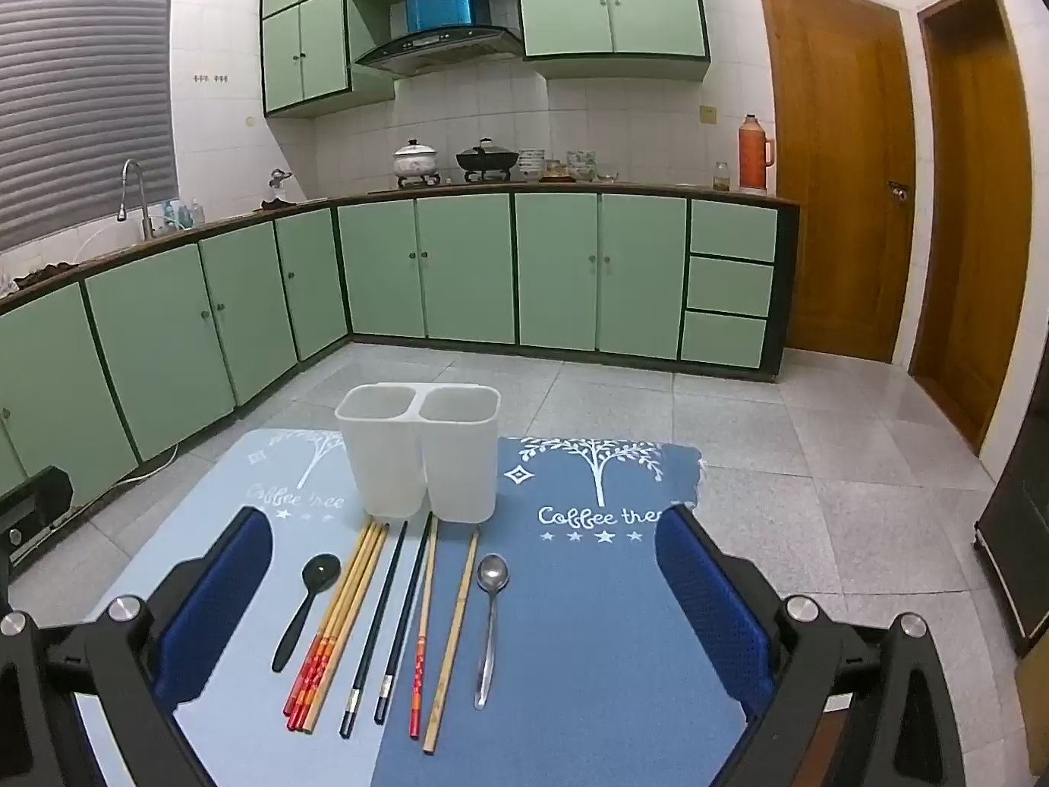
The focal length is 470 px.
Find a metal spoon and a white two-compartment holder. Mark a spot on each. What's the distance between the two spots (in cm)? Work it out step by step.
Metal spoon: at (494, 573), depth ~ 38.3 cm
White two-compartment holder: at (414, 439), depth ~ 41.9 cm
Gap in the image plane ~ 13.6 cm
Depth gap = 41.9 - 38.3 = 3.6 cm
Total distance = sqrt(gap in the image plane**2 + depth gap**2) = sqrt(13.6**2 + 3.6**2) = 14.1 cm
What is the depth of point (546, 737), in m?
0.244
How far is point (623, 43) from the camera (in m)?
1.439
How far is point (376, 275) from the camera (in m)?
2.267
